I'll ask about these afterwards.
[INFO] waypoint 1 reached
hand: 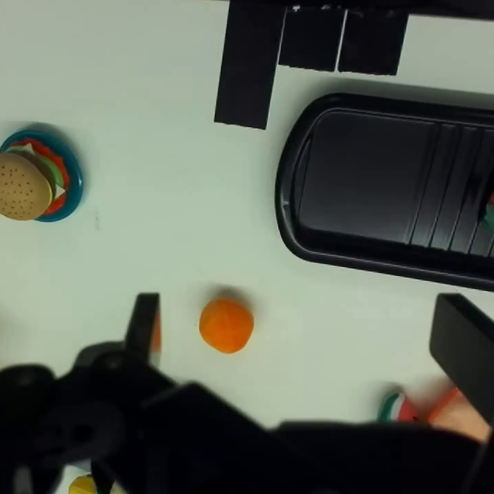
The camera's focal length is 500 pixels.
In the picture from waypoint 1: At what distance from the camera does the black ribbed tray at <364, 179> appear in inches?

roughly 18.4 in

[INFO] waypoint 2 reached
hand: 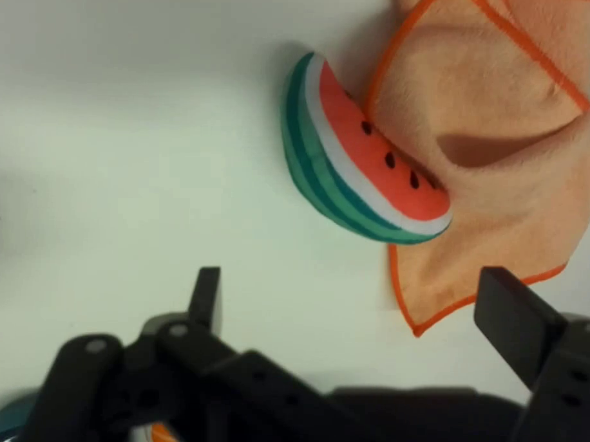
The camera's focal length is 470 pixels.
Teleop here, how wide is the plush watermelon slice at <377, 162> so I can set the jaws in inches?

roughly 2.1 in

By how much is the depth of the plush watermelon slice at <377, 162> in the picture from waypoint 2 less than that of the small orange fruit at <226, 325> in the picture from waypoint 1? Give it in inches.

10.6 in

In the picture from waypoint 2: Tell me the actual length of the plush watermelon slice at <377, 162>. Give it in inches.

roughly 4.2 in

